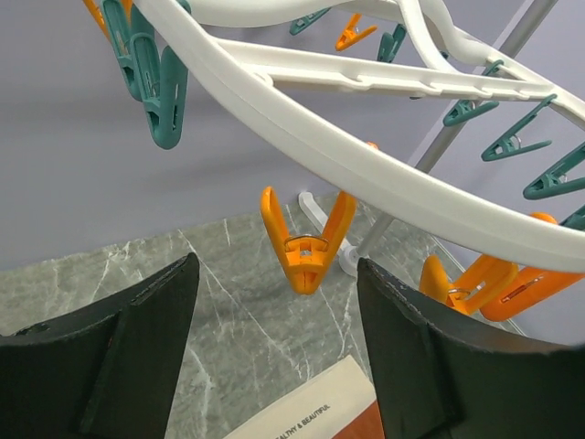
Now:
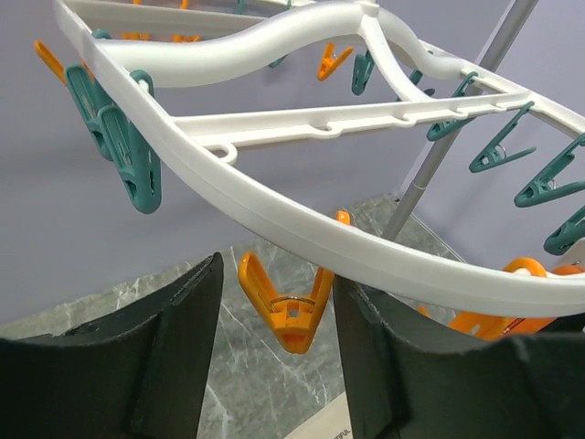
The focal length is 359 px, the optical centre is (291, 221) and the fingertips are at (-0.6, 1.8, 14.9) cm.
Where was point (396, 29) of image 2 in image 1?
[431, 2]
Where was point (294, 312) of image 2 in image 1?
[307, 251]
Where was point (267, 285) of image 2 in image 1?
[282, 227]
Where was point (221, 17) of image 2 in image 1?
out of view
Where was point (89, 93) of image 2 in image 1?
[122, 26]
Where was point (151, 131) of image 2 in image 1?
[189, 50]
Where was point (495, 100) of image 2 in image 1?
[520, 87]
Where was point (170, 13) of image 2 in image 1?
out of view
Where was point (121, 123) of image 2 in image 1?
[151, 52]
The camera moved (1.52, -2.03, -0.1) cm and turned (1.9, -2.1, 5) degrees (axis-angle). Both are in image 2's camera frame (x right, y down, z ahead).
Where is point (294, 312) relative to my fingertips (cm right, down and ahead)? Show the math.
In image 1: (307, 251)
Lens distortion: small
With the camera's turn undone = (307, 251) rotated by (-1.9, 2.1, -5) degrees = (323, 261)
Shift in y = 261 - 312 = -51 px
Pixels from centre = 261 - 221 = 40 px
Depth = (focal length · move down - pixels from centre · move ahead) / shift = (359 · (-2.03) - 40 · (-0.1)) / (-51) = (-728.77 - (-4)) / (-51) = -724.77 / (-51) = 14.2 cm
Right of the camera = (x - centre x) · depth / focal length = (294 - 291) · 14.2 / 359 = 0.1 cm
Down from the camera = (y - centre y) · depth / focal length = (312 - 221) · 14.2 / 359 = 3.6 cm
From the fingertips = (right, down, depth) - fingertips = (0.1, 3.6, 14.2) - (-0.6, 1.8, 14.9) = (0.7, 1.8, -0.7) cm
If I closed now, would that point be between the fingertips? yes
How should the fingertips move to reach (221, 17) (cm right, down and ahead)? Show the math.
In image 1: out of view, so can't triangulate
Estimated depth ≈ 25.8 cm
Right of the camera ≈ -5.1 cm
Down from the camera ≈ -14.8 cm
From the fingertips = (right, down, depth) - fingertips = (-5.1, -14.8, 25.8) - (-0.6, 1.8, 14.9) = (-4.5, -16.6, 10.9) cm
If I closed now, would that point be between the fingertips? no
